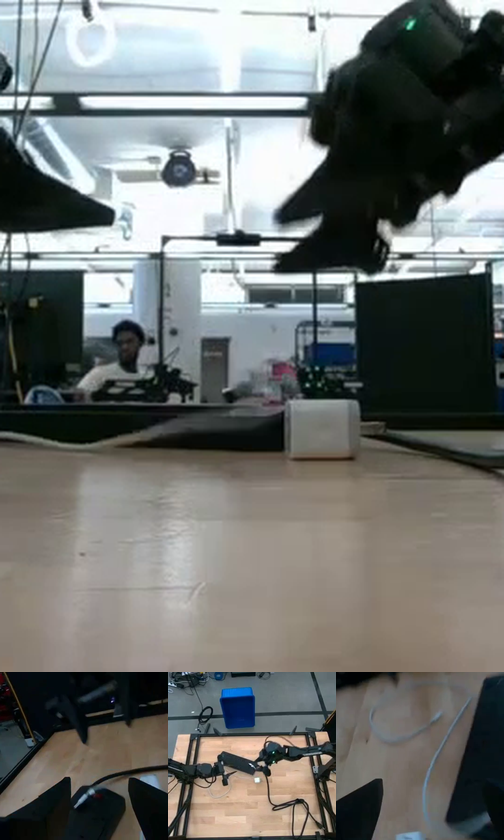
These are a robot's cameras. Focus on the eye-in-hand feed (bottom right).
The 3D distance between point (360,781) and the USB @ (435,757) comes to 135 mm.
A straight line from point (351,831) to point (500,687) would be 319 mm long.
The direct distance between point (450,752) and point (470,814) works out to 110 mm.
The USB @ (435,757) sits 278 mm from the camera.
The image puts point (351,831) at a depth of 65 mm.
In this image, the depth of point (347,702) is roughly 447 mm.
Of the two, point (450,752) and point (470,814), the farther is point (450,752).
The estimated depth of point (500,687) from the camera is 296 mm.
